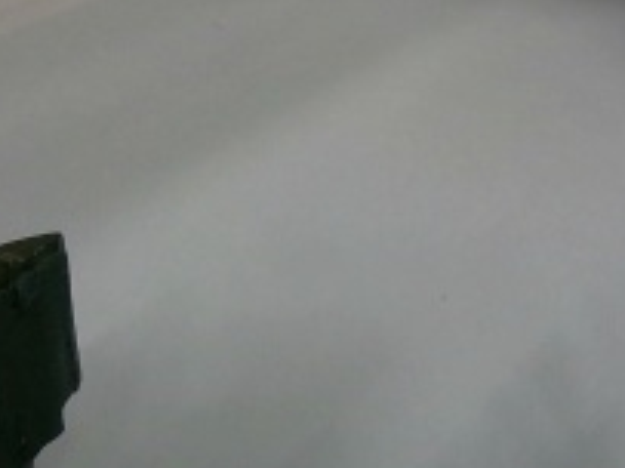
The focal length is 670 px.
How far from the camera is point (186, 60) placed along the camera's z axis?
0.720 ft

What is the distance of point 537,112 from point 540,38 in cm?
4.6

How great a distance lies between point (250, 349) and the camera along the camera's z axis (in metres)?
0.149

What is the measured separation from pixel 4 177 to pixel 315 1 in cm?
12.9

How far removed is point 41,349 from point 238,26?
0.177 m

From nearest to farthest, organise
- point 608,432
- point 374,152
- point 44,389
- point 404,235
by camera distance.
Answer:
point 44,389, point 608,432, point 404,235, point 374,152

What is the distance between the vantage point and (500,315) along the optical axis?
159 millimetres

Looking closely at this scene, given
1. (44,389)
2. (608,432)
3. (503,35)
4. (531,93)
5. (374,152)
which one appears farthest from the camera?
(503,35)

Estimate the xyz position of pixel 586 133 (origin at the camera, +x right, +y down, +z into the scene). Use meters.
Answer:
(0.087, -0.032, 0.208)

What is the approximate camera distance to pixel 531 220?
18.1cm

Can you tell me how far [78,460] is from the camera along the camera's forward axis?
13.0 centimetres

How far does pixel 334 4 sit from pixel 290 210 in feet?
0.353

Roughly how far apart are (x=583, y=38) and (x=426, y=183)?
108mm

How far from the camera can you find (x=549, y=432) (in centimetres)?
13.9

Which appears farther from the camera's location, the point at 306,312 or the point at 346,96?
the point at 346,96

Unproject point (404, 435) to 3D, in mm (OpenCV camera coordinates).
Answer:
(19, 42, 137)

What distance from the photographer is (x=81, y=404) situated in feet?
0.451

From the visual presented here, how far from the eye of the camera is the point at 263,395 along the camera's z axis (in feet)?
0.464

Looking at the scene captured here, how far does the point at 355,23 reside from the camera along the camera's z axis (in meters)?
0.242

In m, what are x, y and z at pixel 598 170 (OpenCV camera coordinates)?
(0.086, -0.019, 0.196)

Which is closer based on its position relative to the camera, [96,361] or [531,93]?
[96,361]

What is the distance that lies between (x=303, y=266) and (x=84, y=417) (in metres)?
0.060

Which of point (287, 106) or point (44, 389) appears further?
point (287, 106)
